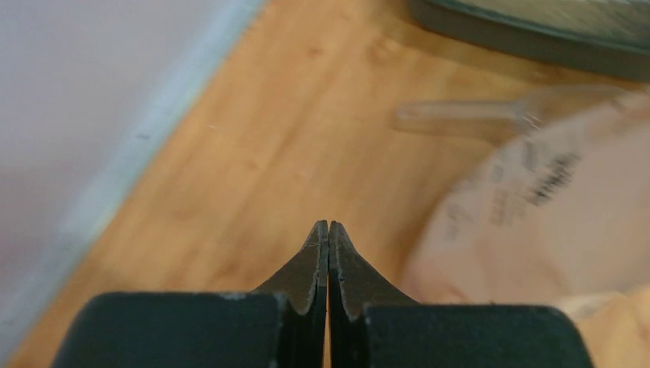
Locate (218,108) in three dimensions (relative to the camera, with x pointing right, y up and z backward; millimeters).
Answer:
(-115, 82, -381)

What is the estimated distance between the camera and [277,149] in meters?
0.367

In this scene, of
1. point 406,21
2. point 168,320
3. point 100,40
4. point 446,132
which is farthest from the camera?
point 406,21

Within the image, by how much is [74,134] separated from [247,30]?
8.32 inches

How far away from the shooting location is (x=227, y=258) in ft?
1.117

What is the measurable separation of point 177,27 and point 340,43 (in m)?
0.173

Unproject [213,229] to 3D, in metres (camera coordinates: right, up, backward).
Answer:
(-0.111, -0.045, -0.348)

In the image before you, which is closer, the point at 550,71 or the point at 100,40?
the point at 100,40

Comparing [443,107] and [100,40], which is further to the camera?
[443,107]

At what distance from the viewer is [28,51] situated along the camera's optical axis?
0.251 metres

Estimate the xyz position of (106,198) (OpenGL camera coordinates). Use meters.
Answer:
(-0.229, -0.016, -0.366)

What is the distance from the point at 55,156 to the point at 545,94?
1.601 feet

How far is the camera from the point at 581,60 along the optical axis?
34.7cm

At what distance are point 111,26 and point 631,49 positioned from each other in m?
0.457

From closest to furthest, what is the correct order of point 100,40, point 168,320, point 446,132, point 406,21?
point 168,320, point 100,40, point 446,132, point 406,21

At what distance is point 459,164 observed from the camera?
35.4cm

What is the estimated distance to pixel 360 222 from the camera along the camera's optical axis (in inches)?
13.53

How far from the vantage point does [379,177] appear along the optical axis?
35.4cm

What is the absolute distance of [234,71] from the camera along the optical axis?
0.392m

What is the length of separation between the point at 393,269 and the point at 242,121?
219 millimetres

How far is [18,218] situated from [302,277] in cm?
34.6

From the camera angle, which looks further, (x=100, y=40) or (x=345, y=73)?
(x=345, y=73)

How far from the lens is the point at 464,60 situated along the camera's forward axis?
38.4cm
